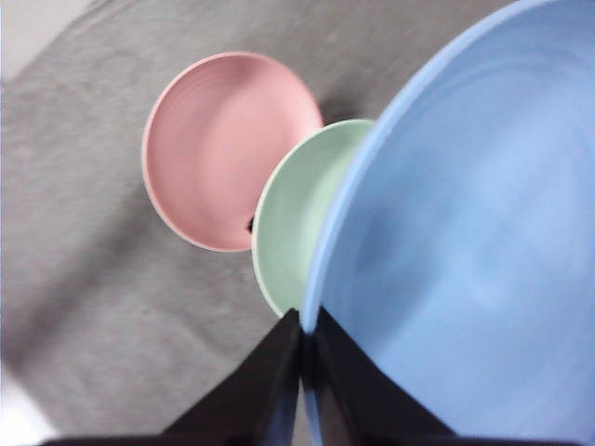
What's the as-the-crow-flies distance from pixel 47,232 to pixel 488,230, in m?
0.576 m.
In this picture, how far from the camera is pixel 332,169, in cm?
37.8 cm.
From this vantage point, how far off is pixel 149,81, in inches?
24.5 in.
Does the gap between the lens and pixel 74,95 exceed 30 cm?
Yes.
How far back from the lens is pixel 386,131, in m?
0.102 m.
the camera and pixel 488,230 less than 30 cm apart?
Yes.
